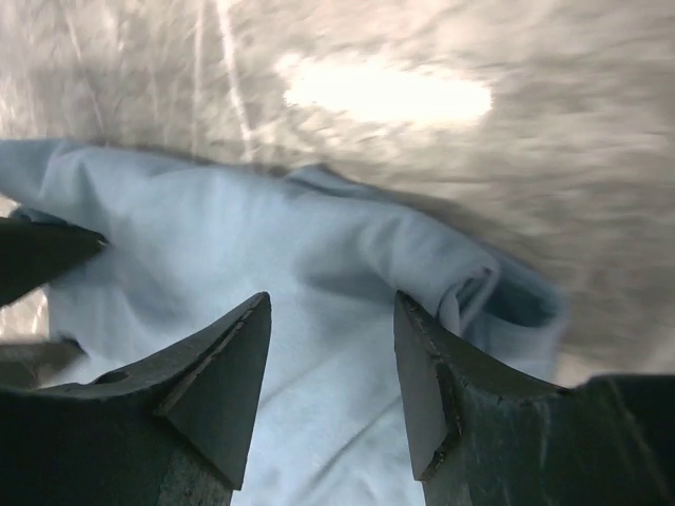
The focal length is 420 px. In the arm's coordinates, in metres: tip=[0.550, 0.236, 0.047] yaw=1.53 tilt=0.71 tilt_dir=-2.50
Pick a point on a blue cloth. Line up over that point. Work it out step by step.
Blue cloth: at (203, 237)
Where the gripper would land: (353, 285)
Gap right in the image ≈ -0.081 m
Gap up in the image ≈ 0.007 m
Image right, in the arm's axes = (cos(yaw), sin(yaw)) = (cos(1.53), sin(1.53)) = (0.041, 0.999)
Image up, in the arm's axes = (-sin(yaw), cos(yaw)) = (-0.999, 0.041)
Move = gap right × image right + gap up × image up = -0.081 × (0.041, 0.999) + 0.007 × (-0.999, 0.041) = (-0.010, -0.081) m
Target = tip + move = (0.550, 0.236) + (-0.010, -0.081) = (0.540, 0.155) m
Length of the move = √((-0.010)² + (-0.081)²) = 0.082 m
Lined up already (within 0.02 m)? 0.082 ≥ 0.02, so no
